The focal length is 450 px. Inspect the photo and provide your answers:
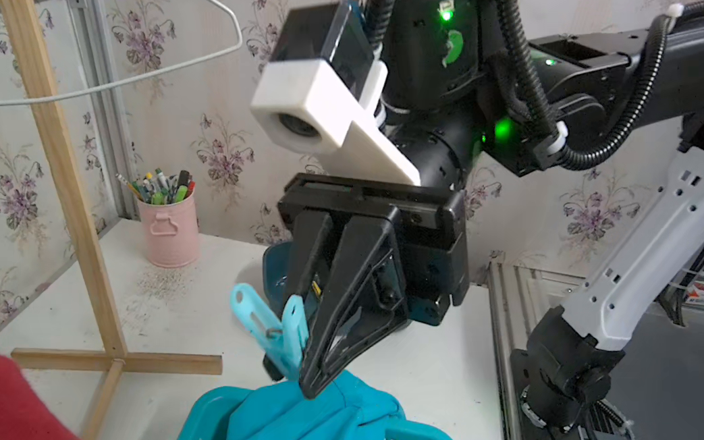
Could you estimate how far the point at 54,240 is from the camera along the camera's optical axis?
2.462 feet

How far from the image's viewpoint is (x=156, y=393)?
0.546 meters

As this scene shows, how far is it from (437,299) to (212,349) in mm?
473

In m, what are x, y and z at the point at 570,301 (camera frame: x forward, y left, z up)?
(0.517, -0.242, -0.089)

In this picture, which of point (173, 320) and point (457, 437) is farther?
point (173, 320)

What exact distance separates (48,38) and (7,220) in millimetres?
269

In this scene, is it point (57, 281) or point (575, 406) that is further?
point (57, 281)

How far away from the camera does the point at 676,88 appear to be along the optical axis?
30.8 cm

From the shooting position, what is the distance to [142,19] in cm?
77.7

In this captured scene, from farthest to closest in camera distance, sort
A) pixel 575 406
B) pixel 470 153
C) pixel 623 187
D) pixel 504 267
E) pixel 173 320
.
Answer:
1. pixel 504 267
2. pixel 623 187
3. pixel 173 320
4. pixel 575 406
5. pixel 470 153

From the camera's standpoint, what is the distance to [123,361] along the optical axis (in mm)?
564

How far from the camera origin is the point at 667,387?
650 millimetres

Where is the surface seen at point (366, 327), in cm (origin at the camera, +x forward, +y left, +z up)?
(22.1, -0.7, -5.1)

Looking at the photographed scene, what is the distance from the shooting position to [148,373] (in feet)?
1.874

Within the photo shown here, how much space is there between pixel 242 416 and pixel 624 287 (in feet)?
1.290

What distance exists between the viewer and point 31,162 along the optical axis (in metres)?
0.695

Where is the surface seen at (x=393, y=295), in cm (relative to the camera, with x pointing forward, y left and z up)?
(22.8, -2.0, -3.7)

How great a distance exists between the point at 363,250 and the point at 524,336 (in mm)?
584

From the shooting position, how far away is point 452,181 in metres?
0.259

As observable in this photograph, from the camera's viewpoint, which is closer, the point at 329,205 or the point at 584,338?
the point at 329,205

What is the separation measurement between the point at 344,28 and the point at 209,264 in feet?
2.167

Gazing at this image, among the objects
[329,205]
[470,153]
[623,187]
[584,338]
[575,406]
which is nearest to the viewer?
[329,205]

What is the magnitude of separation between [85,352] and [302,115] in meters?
0.544
